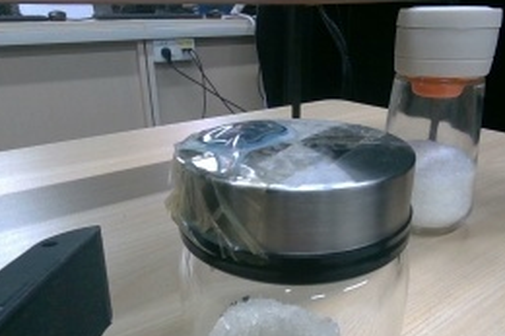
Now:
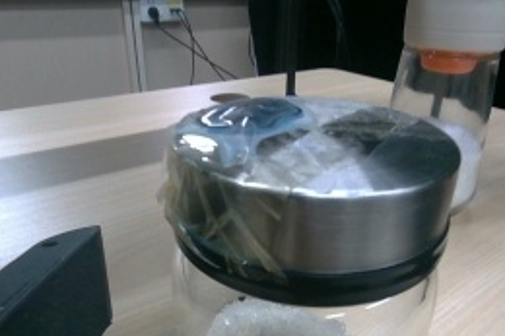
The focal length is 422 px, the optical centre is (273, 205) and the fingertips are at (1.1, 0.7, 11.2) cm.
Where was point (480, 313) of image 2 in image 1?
[476, 321]
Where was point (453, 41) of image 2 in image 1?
[440, 68]
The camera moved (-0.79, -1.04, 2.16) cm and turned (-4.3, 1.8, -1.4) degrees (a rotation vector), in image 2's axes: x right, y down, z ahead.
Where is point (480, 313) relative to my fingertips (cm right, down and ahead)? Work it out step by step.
Match in image 1: (476, 321)
Lens distortion: small
Corrected for the turn = (476, 321) rotated by (4.3, -1.8, 1.4) degrees = (454, 291)
Shift in x = 454 − 480 = -26 px
Pixels from centre = 454 − 273 = 181 px
Depth = (focal length × move right − pixels from centre × move ahead) ÷ shift = (422 × (-0.79) − 181 × 2.16) ÷ (-26) = (-333.38 − 390.96) ÷ (-26) = -724.34 ÷ (-26) = 27.9 cm
Right of the camera ≈ 13.8 cm
Down from the camera ≈ 7.2 cm
Offset = (right, down, depth) − fingertips = (13.8, 7.2, 27.9) − (1.1, 0.7, 11.2) = (12.7, 6.5, 16.7) cm
Would the fingertips close on that exact spot? no
